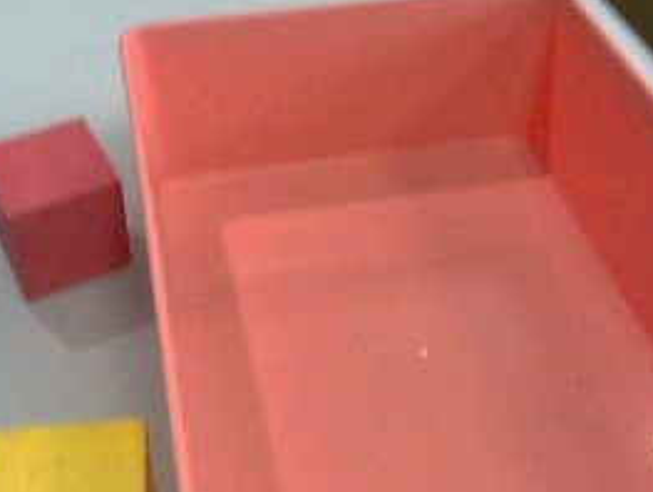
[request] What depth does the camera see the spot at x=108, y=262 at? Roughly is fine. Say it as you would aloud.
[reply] twenty inches
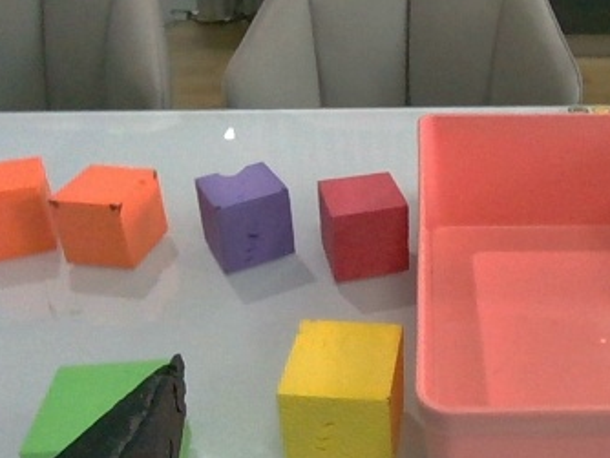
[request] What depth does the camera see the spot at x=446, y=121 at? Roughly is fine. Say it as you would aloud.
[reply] twenty-three inches
